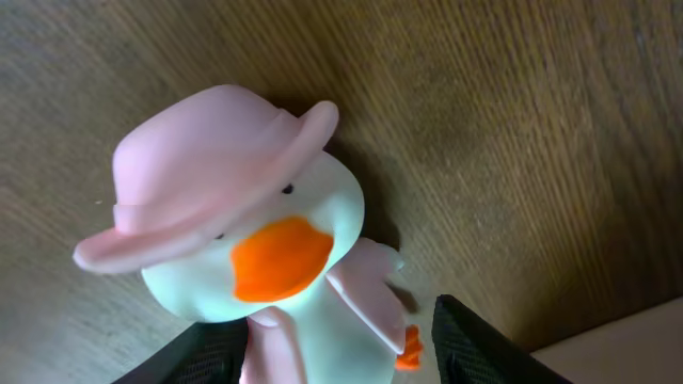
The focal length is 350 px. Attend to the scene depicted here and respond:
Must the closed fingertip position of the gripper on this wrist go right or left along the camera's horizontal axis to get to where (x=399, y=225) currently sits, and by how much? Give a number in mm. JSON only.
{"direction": "right", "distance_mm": 22}

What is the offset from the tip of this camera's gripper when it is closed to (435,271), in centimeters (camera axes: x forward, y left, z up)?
(4.2, -3.8, 0.3)

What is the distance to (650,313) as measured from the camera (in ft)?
0.514

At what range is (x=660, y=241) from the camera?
0.140 m

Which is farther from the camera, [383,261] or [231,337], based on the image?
[383,261]

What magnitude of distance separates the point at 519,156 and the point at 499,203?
18 mm

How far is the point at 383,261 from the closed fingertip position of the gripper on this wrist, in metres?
0.029

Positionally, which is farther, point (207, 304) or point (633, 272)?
point (633, 272)

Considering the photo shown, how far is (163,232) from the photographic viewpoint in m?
0.064

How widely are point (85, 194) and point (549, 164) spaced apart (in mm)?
153

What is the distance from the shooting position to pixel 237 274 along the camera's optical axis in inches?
2.62

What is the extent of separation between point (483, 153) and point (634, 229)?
0.078 meters

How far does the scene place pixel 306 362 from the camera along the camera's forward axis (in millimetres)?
92

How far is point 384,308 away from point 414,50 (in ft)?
0.255

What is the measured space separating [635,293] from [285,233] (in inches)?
6.72

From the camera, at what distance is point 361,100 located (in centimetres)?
10.3

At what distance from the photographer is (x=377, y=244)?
0.390ft

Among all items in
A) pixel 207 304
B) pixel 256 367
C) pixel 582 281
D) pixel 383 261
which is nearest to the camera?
pixel 207 304

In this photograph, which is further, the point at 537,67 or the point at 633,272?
the point at 633,272

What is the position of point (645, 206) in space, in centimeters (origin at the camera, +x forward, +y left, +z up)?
(13.1, -11.6, -0.5)

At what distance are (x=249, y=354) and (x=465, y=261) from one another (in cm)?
8.7

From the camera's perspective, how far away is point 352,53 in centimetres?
9.7

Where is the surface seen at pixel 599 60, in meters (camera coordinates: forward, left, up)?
(0.104, -0.078, 0.040)

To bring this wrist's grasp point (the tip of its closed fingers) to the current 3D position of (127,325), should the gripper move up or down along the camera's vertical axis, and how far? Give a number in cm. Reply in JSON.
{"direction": "down", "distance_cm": 1.9}

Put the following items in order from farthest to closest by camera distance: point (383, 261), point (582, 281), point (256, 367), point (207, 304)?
point (582, 281) > point (383, 261) > point (256, 367) > point (207, 304)

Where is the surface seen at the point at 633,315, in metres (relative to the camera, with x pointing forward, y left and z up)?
(0.160, -0.135, -0.057)

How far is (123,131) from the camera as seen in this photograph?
0.331 feet
